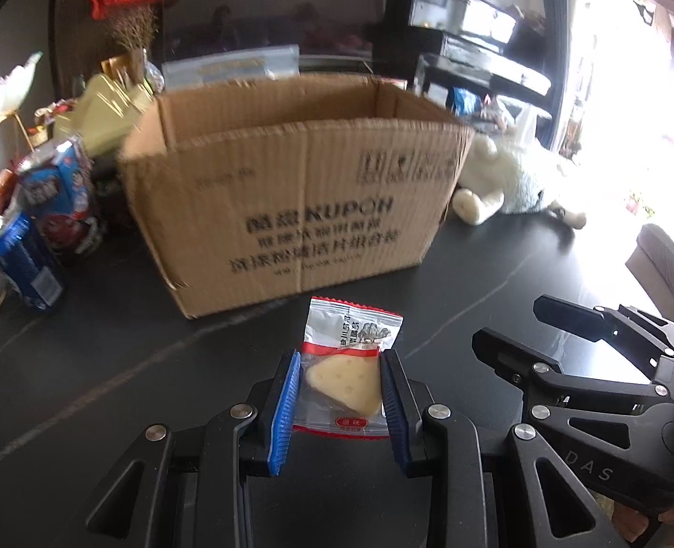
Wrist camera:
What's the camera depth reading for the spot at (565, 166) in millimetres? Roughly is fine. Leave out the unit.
396
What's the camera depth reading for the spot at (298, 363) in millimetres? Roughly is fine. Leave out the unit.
114
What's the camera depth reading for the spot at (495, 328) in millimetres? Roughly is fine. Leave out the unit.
246
